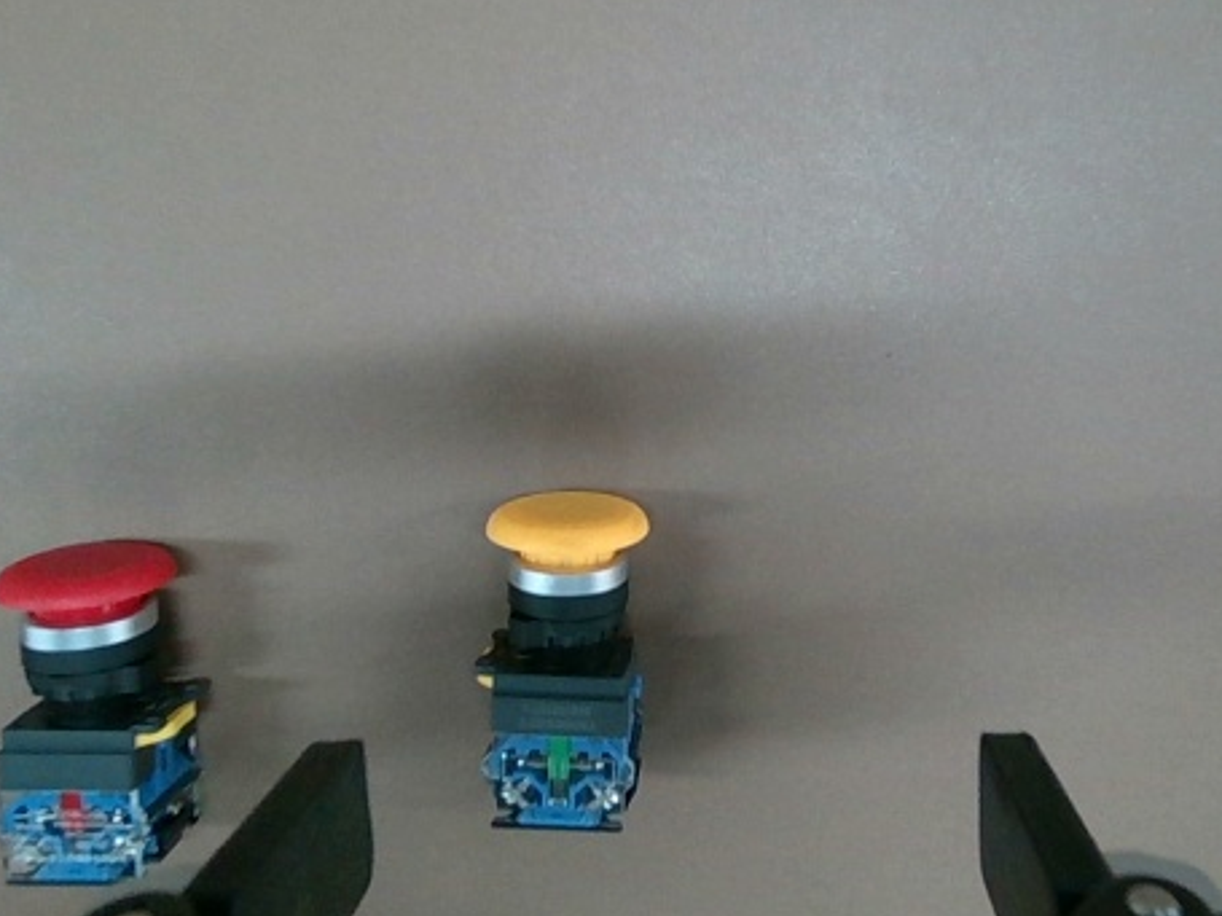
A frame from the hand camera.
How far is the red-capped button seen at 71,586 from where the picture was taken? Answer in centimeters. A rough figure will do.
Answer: About 24 cm
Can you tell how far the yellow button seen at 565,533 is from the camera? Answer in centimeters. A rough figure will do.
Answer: About 25 cm
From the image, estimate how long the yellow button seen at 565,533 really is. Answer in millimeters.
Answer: About 38 mm
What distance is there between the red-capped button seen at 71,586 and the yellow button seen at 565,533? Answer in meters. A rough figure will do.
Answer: About 0.12 m
